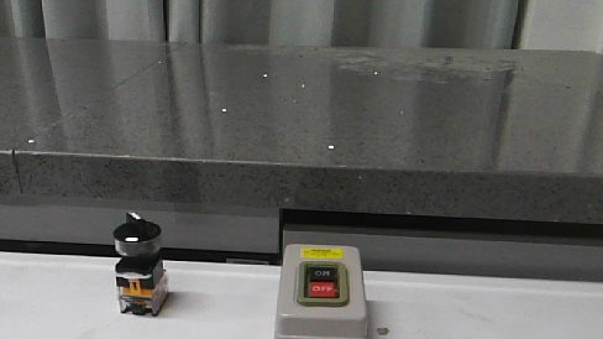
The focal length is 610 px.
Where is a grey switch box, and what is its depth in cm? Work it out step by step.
Location: (323, 311)
Opposite edges: (276, 310), (367, 313)
Apparent span = sqrt((367 - 276)**2 + (313 - 310)**2) = 91 px
True span ~ 5.6 cm
Distance = focal length * true span / apparent span = 610 * 5.6 / 91 = 37.5 cm
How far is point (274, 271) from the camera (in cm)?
53.1
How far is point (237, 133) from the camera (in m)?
0.567
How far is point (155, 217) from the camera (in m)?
0.534
